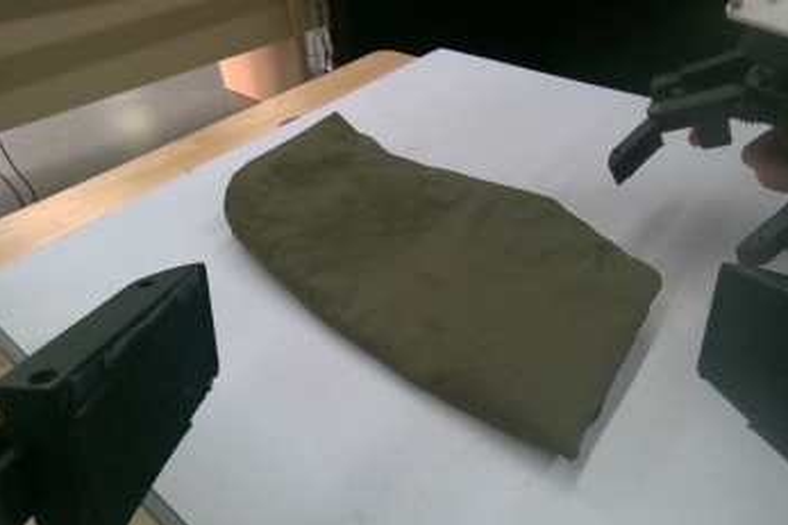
camera range to the garment (cm)	30.3
the garment longest visible dimension (cm)	26.8
